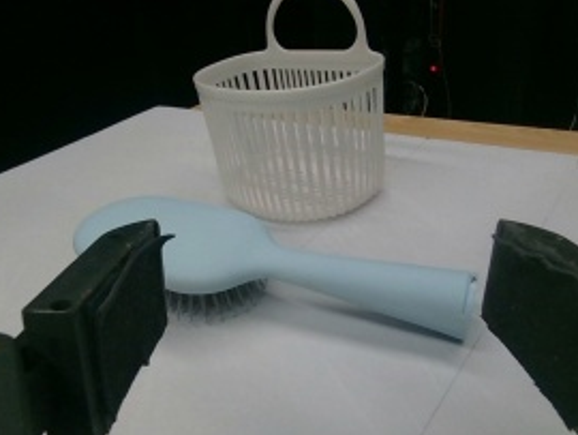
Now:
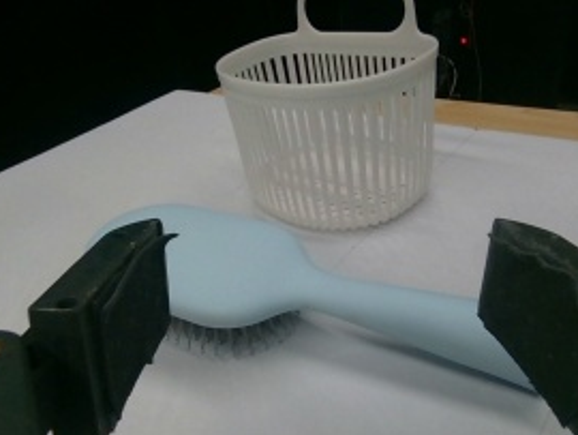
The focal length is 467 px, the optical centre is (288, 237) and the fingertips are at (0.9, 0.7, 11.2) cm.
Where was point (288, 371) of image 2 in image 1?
[253, 333]
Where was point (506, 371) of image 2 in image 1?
[438, 324]
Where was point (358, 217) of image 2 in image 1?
[319, 211]
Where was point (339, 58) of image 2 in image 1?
[303, 73]
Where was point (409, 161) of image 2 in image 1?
[363, 163]
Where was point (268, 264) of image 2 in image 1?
[237, 242]
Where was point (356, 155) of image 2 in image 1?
[315, 158]
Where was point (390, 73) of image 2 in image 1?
[342, 82]
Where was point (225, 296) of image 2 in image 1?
[199, 266]
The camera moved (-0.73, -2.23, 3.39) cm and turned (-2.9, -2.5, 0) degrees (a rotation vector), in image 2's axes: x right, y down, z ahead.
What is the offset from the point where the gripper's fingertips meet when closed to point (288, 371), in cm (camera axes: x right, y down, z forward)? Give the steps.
In image 1: (253, 333)
Lens distortion: small
Without the rotation = (253, 333) rotated by (2.9, 2.5, 0) degrees = (274, 308)
Disparity in y = 308 - 371 = -63 px
Pixels from centre = 308 - 237 = 71 px
Depth = (focal length × move down - pixels from centre × move ahead) / disparity = (467 × (-2.23) - 71 × 3.39) / (-63) = (-1041.41 - 240.69) / (-63) = -1282.1 / (-63) = 20.4 cm
Right of the camera = (x - centre x) × depth / focal length = (288 - 288) × 20.4 / 467 = 0.0 cm
Down from the camera = (y - centre y) × depth / focal length = (371 - 237) × 20.4 / 467 = 5.9 cm
Offset = (right, down, depth) - fingertips = (0.0, 5.9, 20.4) - (0.9, 0.7, 11.2) = (-0.9, 5.2, 9.2) cm
Would closing now pinch that exact spot? no
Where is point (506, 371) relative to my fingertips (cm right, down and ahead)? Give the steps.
In image 1: (438, 324)
Lens distortion: small
Without the rotation = (438, 324) rotated by (2.9, 2.5, 0) degrees = (459, 301)
Disparity in y = 301 - 371 = -70 px
Pixels from centre = 301 - 237 = 64 px
Depth = (focal length × move down - pixels from centre × move ahead) / disparity = (467 × (-2.23) - 64 × 3.39) / (-70) = (-1041.41 - 216.96) / (-70) = -1258.37 / (-70) = 18.0 cm
Right of the camera = (x - centre x) × depth / focal length = (506 - 288) × 18.0 / 467 = 8.4 cm
Down from the camera = (y - centre y) × depth / focal length = (371 - 237) × 18.0 / 467 = 5.2 cm
Offset = (right, down, depth) - fingertips = (8.4, 5.2, 18.0) - (0.9, 0.7, 11.2) = (7.5, 4.5, 6.8) cm
Would closing now pinch that exact spot? no
